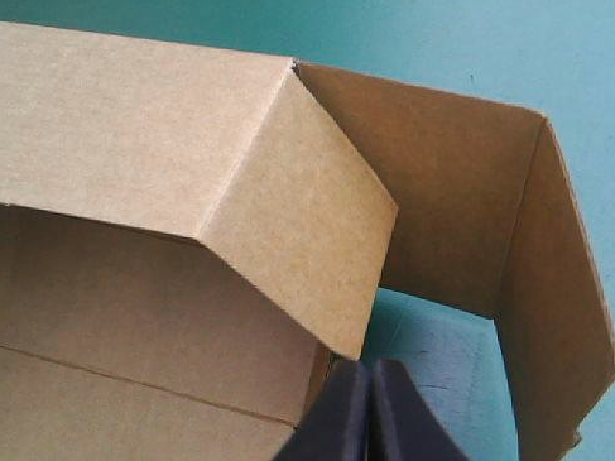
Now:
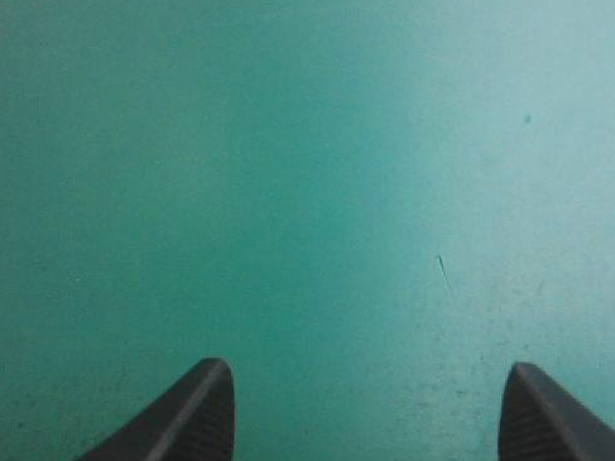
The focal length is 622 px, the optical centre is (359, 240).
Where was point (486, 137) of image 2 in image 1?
[519, 4]
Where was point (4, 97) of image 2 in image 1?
out of view
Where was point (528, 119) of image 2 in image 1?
out of view
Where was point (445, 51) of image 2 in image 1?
out of view
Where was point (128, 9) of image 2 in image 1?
out of view
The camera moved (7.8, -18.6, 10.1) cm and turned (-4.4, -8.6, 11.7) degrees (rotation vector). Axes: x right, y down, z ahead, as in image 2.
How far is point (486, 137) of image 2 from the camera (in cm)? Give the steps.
Match in image 1: (519, 4)
Lens distortion: small
Corrected for the turn = (519, 4) rotated by (4.4, 8.6, -11.7) degrees = (569, -105)
Shift in y = -105 - 137 = -242 px
Pixels from centre = -105 - 240 = -345 px
Depth = (focal length × move down - pixels from centre × move ahead) / shift = (622 × (-18.6) - (-345) × 10.1) / (-242) = (-11569.2 - (-3484.5)) / (-242) = -8084.7 / (-242) = 33.4 cm
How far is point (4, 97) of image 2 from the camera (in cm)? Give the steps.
Match in image 1: out of view, so can't triangulate
Estimated depth ≈ 47.1 cm
